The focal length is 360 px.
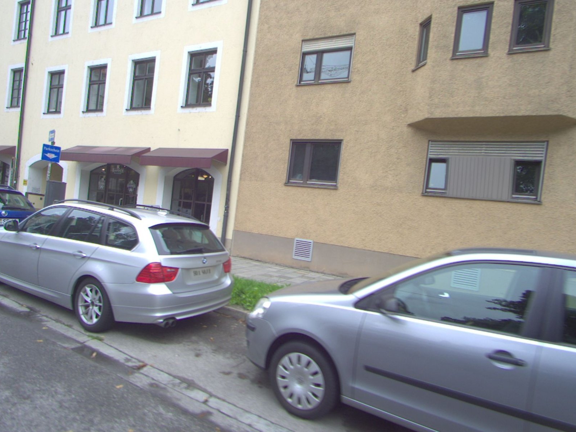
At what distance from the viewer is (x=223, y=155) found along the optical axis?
35.8 feet

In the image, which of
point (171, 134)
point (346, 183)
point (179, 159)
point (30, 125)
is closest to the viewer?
point (346, 183)

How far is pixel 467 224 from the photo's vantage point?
8.29 m

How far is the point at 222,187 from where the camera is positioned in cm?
1122

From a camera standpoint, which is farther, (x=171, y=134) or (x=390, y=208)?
(x=171, y=134)

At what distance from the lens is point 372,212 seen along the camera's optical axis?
9.19m

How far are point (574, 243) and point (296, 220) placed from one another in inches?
241

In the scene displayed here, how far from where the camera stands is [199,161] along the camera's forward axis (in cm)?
1060

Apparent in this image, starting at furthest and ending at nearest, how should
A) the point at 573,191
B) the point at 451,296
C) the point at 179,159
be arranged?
the point at 179,159, the point at 573,191, the point at 451,296

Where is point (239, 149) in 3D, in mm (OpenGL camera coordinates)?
(-1506, 1976, -10993)

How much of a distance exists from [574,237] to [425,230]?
2.78m

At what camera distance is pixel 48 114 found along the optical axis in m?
15.7

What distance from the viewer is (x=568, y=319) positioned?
2127 mm

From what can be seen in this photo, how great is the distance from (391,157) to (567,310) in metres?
7.42

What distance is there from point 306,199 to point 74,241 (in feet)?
21.7

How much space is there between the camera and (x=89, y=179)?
47.9ft

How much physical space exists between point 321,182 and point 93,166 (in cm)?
986

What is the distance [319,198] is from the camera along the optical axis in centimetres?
980

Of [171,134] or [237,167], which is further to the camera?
[171,134]

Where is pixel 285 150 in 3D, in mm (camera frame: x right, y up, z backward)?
(-79, 1815, -10329)

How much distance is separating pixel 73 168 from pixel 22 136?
427 cm

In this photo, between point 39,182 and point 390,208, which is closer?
point 390,208

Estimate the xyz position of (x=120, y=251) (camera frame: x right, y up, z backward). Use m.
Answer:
(-1.93, -0.39, -4.00)
